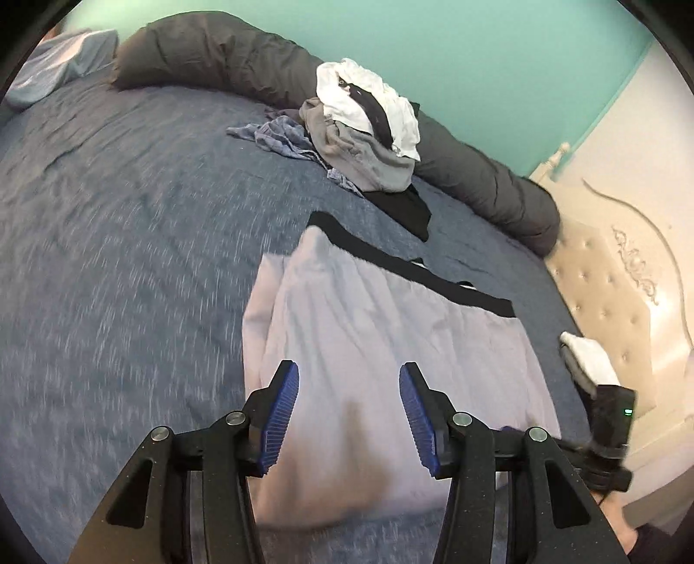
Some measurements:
Is the spot at (502, 384) at less than 17 cm from the camera? Write 1 for yes and 0 for no.
Answer: 0
What's the camera's distance to the spot at (361, 479)?
Answer: The spot at (361, 479) appears at a camera distance of 16.6 cm.
Give me the depth of the spot at (193, 374).
Answer: From where the picture was taken, the spot at (193, 374) is about 17.2 cm away.
Which of the two, the spot at (207, 186) or the spot at (353, 517), is further from the camera?
Answer: Comparing the spot at (353, 517) and the spot at (207, 186), the more distant object is the spot at (207, 186).
